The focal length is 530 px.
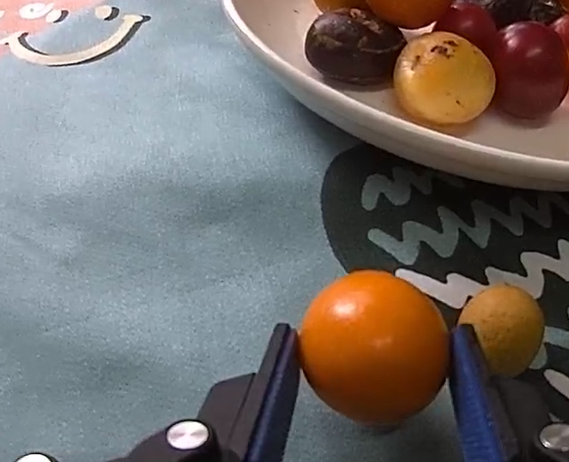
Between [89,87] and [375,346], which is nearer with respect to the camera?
[375,346]

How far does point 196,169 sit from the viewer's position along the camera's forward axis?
0.189 m

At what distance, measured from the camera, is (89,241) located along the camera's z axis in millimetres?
169

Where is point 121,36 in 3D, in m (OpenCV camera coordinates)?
(-0.086, -0.097, 0.249)

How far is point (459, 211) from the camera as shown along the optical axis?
0.593 feet

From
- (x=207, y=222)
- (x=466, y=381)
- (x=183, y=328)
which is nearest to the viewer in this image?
(x=466, y=381)

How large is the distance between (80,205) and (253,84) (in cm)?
9.1

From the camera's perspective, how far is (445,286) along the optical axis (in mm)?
160

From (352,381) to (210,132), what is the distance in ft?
0.409

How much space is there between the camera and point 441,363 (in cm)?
11.2

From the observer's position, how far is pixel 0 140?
197 millimetres

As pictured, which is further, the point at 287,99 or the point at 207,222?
the point at 287,99

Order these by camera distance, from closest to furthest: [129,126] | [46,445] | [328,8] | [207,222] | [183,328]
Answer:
[46,445], [183,328], [207,222], [129,126], [328,8]

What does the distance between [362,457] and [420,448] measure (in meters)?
0.016

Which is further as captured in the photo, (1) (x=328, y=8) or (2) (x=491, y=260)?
(1) (x=328, y=8)

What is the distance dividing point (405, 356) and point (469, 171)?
77 millimetres

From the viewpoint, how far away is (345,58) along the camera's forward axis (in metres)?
0.198

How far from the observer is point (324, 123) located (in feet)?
0.663

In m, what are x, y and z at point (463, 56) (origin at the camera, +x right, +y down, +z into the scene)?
(0.062, -0.062, 0.172)

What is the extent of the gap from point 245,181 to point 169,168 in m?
0.029

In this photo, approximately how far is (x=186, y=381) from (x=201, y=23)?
0.188 meters

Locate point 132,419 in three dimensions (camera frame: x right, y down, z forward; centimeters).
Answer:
(-4.3, 5.1, 13.4)

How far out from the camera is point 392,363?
0.107m
